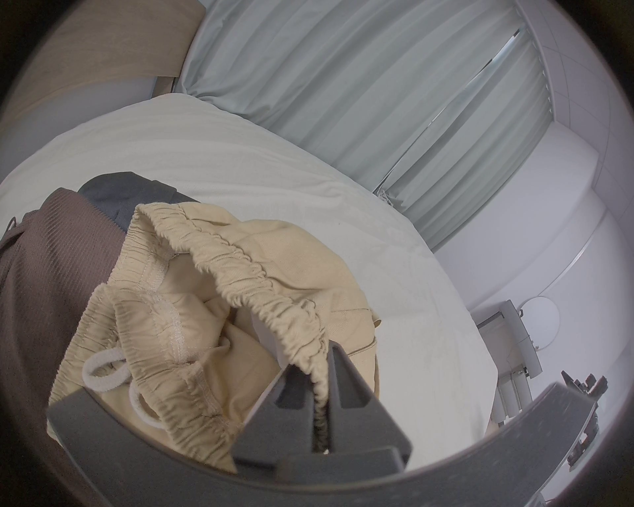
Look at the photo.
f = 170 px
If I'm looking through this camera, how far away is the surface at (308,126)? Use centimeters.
84.3 cm
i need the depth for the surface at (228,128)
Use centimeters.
48.5 cm
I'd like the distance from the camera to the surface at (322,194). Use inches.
20.7 in
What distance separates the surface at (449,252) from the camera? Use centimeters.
180.3 cm
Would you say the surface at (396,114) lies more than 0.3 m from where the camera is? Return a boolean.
true
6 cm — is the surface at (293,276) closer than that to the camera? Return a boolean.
false
